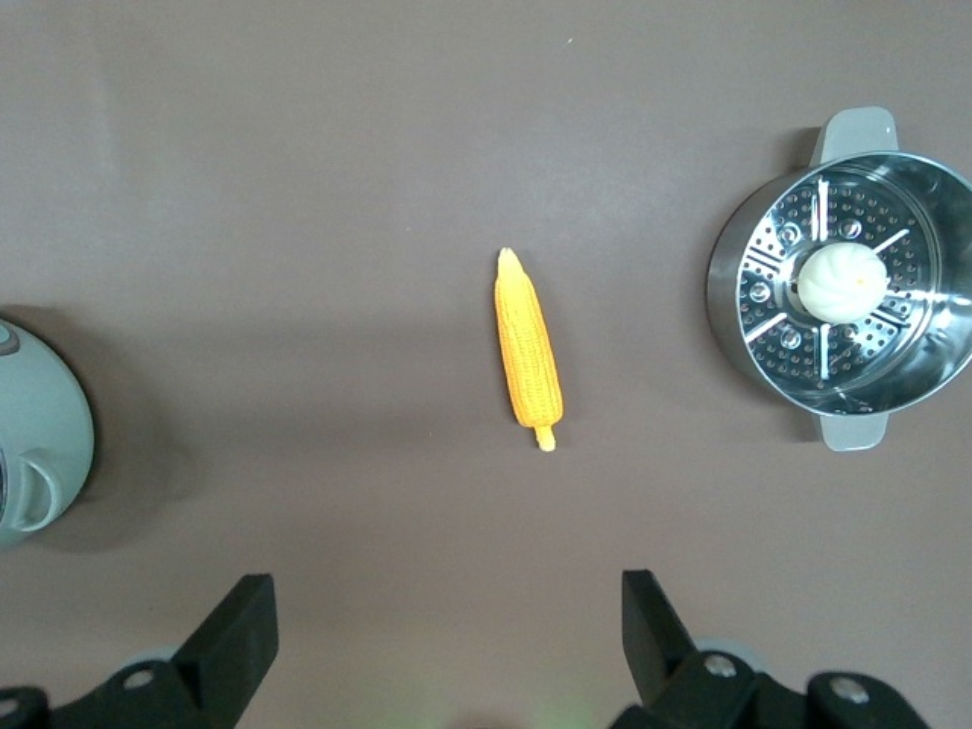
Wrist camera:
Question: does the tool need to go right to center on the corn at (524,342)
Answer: Yes

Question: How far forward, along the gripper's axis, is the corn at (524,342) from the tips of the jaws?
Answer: About 41.2 cm

